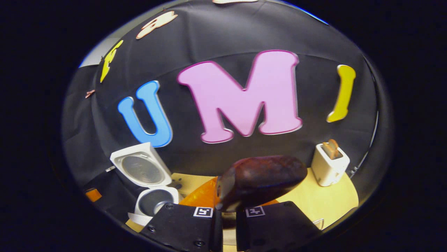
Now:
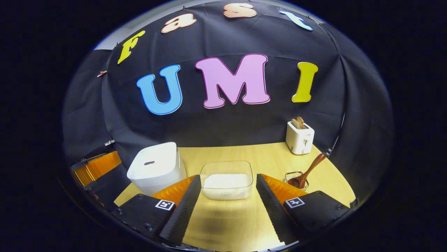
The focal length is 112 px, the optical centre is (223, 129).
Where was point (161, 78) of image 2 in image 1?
[140, 102]
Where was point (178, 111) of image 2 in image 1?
[171, 145]
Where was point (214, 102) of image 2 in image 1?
[216, 134]
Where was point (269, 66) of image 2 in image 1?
[301, 72]
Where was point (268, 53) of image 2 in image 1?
[296, 50]
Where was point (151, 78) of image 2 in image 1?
[129, 102]
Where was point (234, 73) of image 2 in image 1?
[244, 87]
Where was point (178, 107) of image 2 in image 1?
[170, 141]
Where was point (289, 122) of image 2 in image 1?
[318, 146]
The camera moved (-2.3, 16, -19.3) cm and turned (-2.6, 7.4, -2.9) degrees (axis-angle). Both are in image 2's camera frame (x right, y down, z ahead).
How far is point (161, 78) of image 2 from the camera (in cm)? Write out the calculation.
In image 1: (140, 102)
Lens distortion: too large to triangulate
Depth by eye ≈ 48.5 cm
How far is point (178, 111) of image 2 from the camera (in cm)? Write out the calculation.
In image 1: (171, 145)
Lens distortion: too large to triangulate
Depth by eye ≈ 61.6 cm
